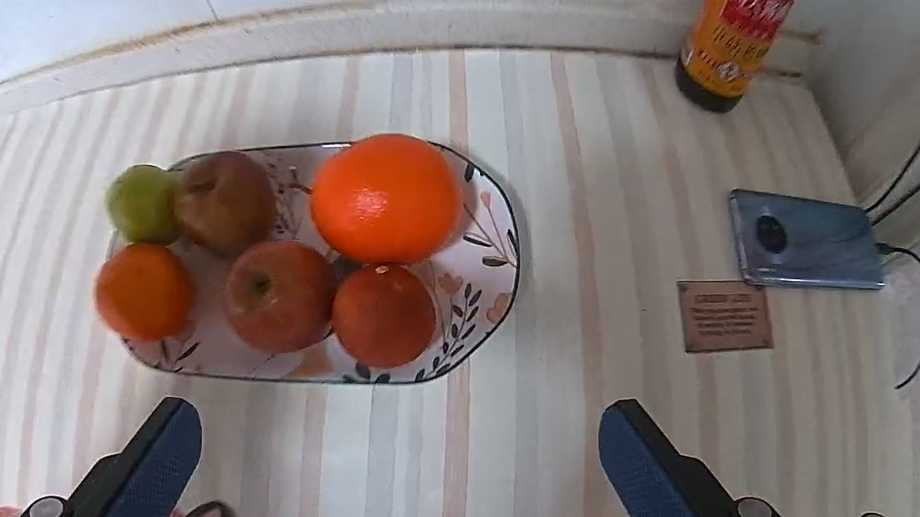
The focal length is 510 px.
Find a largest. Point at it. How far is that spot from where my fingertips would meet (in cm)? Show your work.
Where the fingertips would meet: at (402, 401), depth: about 12.9 cm
Largest: at (386, 198), depth: about 25.5 cm
Ahead = object depth - fingertip depth = 25.5 - 12.9 = 12.6 cm
Right of the fingertips: about -0.7 cm
Down from the fingertips: about -6.9 cm
Distance = sqrt(ahead^2 + right^2 + down^2) = sqrt(12.6^2 + (-0.7)^2 + (-6.9)^2) = 14.4 cm
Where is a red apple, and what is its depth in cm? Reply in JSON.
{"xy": [280, 296], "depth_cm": 25.2}
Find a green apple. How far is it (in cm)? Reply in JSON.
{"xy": [145, 202], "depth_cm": 28.7}
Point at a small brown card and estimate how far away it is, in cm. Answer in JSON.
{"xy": [725, 316], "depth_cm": 28.4}
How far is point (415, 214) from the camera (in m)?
0.258
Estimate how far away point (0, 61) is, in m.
0.378
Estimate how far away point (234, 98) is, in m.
0.394
